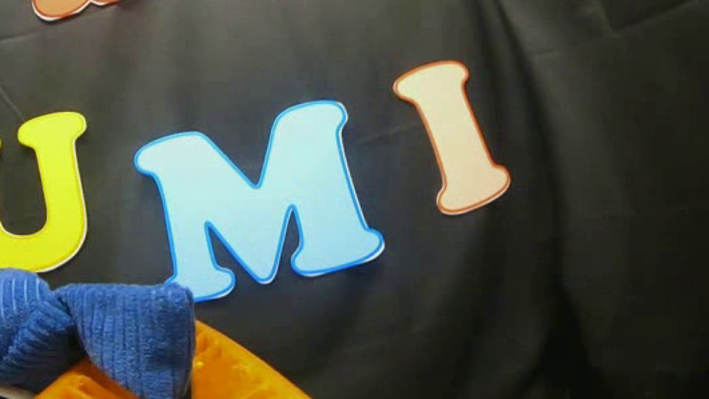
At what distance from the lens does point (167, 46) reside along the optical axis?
749 mm

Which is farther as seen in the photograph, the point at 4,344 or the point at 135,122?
the point at 135,122

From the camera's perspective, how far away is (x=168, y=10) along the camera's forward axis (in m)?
0.748

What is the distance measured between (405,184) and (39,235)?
712 millimetres

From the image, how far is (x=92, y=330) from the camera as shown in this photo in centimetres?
9.6

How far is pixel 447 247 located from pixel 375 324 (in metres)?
0.208

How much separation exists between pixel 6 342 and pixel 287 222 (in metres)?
0.646

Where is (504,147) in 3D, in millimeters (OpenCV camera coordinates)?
(332, -105, 887)

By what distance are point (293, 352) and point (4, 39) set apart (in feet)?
3.063

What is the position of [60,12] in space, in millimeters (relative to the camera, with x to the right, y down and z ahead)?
(-594, -448, 657)

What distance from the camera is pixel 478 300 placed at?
2.766 feet

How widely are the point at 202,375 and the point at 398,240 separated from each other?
0.694 metres

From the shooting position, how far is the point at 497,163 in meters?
0.892

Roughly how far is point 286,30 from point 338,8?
0.131 m

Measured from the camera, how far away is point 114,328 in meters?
0.097

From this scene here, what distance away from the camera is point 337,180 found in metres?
0.761

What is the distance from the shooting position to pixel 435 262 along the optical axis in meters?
0.808

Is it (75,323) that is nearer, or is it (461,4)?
(75,323)

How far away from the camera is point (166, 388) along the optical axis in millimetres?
92

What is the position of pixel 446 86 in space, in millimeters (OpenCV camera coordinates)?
(205, -247, 857)
